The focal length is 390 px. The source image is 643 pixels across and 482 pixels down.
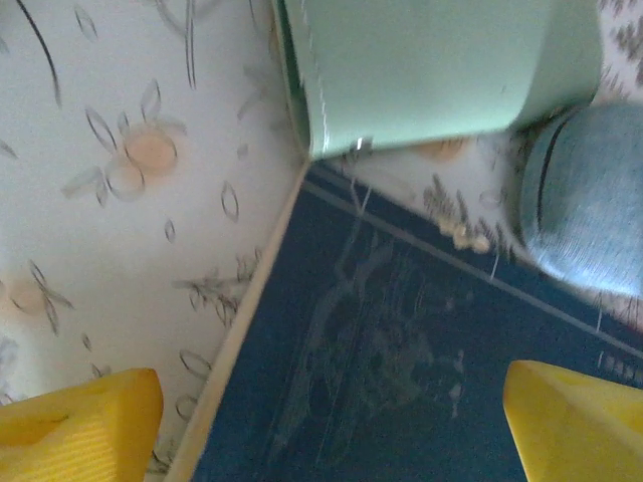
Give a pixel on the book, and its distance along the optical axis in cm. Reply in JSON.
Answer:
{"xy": [402, 351], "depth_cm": 11.0}

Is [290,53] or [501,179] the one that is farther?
[501,179]

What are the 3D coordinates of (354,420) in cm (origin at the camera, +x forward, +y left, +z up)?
(10.5, -0.8, -4.8)

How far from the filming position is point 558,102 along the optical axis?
126 millimetres

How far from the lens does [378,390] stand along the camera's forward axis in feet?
0.35

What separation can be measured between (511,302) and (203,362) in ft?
0.32

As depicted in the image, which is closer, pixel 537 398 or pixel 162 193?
pixel 537 398

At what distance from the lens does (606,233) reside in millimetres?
114

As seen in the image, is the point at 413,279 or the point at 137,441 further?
the point at 413,279

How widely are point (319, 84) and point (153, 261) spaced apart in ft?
0.20

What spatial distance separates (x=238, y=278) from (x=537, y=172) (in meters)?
0.10

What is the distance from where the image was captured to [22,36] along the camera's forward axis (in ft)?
0.31

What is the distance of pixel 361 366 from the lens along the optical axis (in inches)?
4.18

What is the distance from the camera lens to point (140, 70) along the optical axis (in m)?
0.10

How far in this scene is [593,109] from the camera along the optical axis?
0.12m

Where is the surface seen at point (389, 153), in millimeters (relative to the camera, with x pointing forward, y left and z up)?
(124, -20, 28)

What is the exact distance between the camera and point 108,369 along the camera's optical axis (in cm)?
9.9

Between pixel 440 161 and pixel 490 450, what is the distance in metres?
0.09
